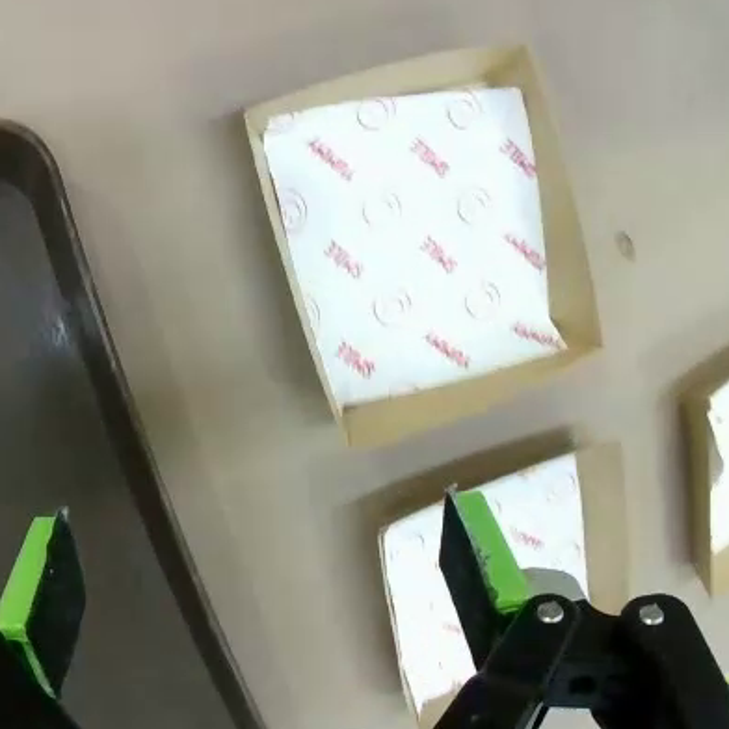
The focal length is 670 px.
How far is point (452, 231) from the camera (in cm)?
30.2
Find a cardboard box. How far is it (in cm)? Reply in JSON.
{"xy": [387, 419], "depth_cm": 28.9}
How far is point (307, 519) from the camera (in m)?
0.306
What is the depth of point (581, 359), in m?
0.286
